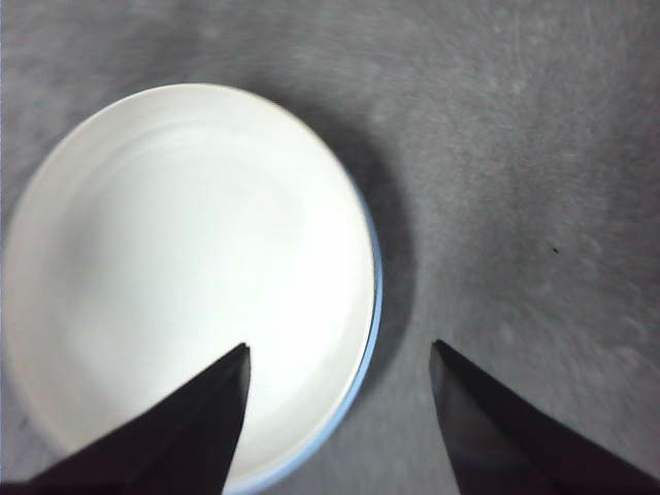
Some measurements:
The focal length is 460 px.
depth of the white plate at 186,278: 0.254 m
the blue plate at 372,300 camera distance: 0.199 m
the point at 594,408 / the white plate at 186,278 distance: 0.205 m
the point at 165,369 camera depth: 0.247 m
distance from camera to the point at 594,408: 0.195 m
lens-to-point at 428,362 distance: 0.217 m
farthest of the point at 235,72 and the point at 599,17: The point at 235,72
